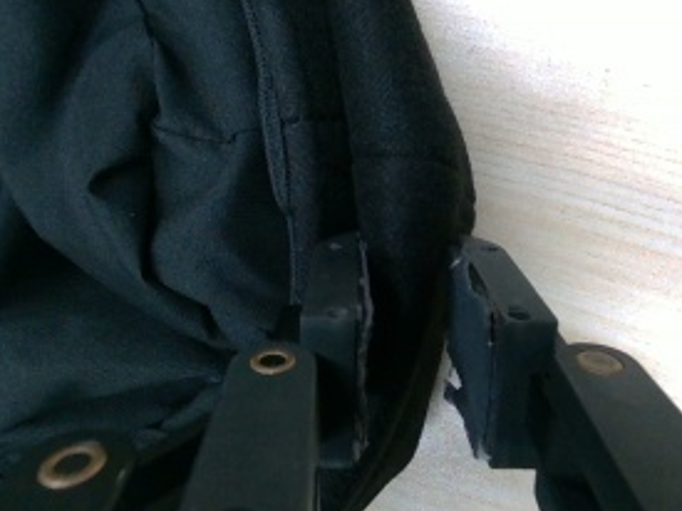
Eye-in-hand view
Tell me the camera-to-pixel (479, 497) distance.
The camera sees pixel (479, 497) at a depth of 0.159 m.

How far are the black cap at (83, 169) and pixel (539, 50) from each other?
The black cap at (83, 169) and pixel (539, 50) are 0.117 m apart.

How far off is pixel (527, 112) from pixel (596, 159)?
Pixel (596, 159) and pixel (527, 112) are 0.021 m apart.

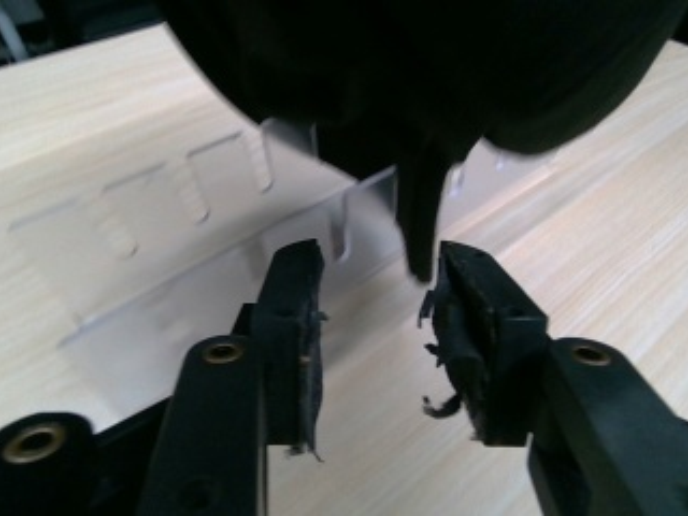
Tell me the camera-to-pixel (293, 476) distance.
The camera sees pixel (293, 476) at a depth of 0.185 m.

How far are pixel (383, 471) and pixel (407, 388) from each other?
Pixel (383, 471) and pixel (407, 388) are 0.038 m apart.

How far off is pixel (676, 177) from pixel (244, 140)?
Pixel (244, 140) and pixel (676, 177) are 0.281 m apart.

